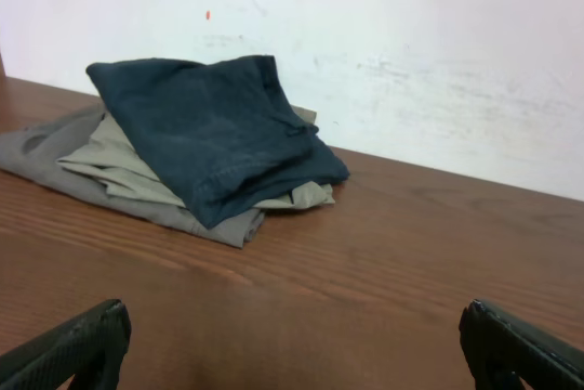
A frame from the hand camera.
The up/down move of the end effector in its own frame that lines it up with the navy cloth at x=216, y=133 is 4 cm down.
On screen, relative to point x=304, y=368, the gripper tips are higher.
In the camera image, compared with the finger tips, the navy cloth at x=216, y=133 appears higher.
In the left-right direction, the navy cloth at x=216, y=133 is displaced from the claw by 10 cm to the left.
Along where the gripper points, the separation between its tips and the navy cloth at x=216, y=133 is 33 cm.
